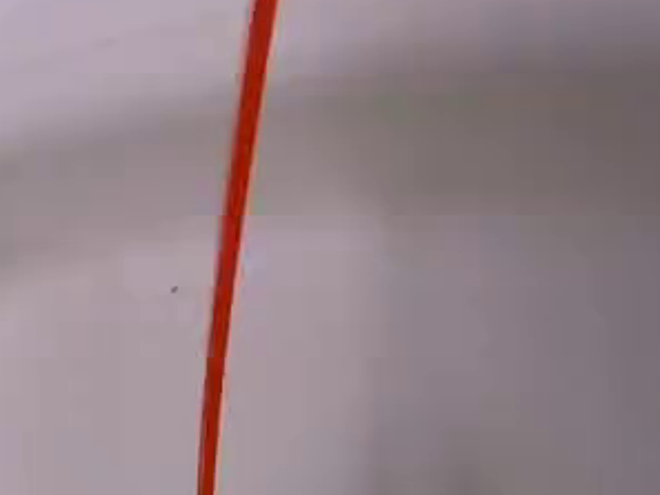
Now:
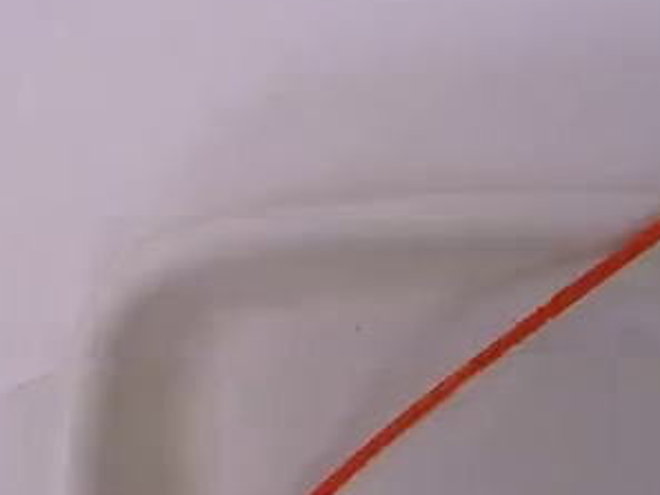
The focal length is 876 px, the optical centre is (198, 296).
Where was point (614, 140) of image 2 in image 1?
out of view
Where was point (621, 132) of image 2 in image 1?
out of view
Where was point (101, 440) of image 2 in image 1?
out of view
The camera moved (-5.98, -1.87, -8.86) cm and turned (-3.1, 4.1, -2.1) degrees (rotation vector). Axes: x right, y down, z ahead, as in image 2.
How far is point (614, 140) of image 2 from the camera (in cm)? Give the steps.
Match in image 1: out of view, so can't triangulate
Depth ≈ 22.0 cm
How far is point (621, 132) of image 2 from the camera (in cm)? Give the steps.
Match in image 1: out of view, so can't triangulate
Depth ≈ 21.9 cm
